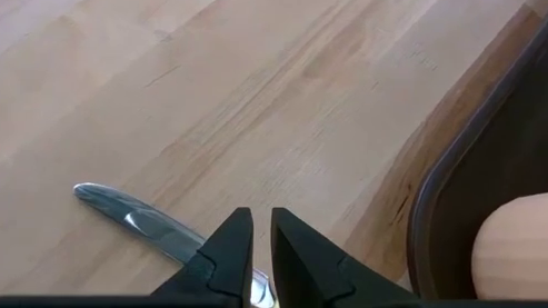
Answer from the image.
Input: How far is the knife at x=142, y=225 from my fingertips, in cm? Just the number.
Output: 8.0
